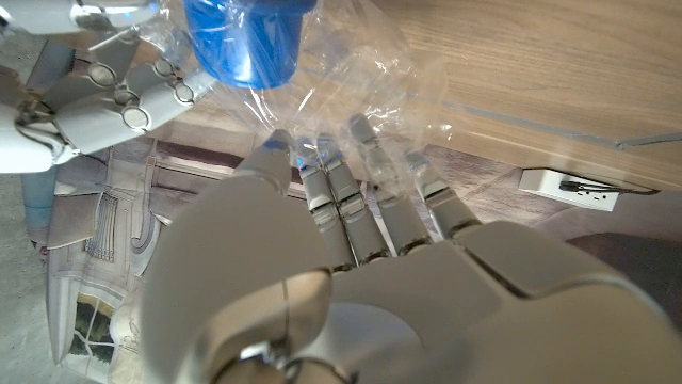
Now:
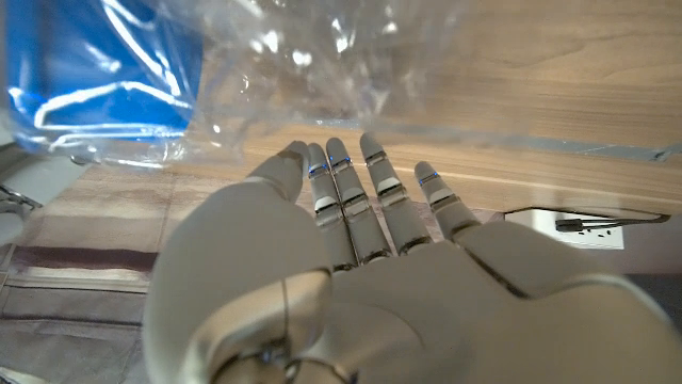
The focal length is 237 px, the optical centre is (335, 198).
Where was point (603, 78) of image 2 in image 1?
[562, 101]
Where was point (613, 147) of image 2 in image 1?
[587, 135]
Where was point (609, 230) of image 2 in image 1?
[604, 195]
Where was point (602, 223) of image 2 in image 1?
[600, 188]
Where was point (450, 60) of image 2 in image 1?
[476, 80]
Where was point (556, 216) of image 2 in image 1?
[563, 177]
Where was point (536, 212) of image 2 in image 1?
[547, 172]
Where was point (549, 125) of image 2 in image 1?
[540, 117]
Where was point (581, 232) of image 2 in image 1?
[579, 192]
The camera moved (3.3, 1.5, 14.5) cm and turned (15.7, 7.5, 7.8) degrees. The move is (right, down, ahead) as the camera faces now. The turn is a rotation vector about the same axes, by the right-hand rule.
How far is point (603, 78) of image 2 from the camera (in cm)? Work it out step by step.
Same point in image 1: (562, 101)
Lens distortion: small, but non-square pixels can throw off triangulation
Estimated depth ~ 12.8 cm
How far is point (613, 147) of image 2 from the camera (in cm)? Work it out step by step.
Same point in image 1: (587, 135)
Lens distortion: small
Corrected for the turn = (587, 135) rotated by (-15.7, -7.5, -7.8) degrees = (515, 178)
Shift in x = 515 - 613 = -98 px
Pixels from centre = 515 - 335 = 180 px
Depth = (focal length * move right - pixels from centre * move ahead) / shift = (237 * 3.3 - 180 * 14.5) / (-98) = (782.1 - 2610) / (-98) = -1827.9 / (-98) = 18.7 cm
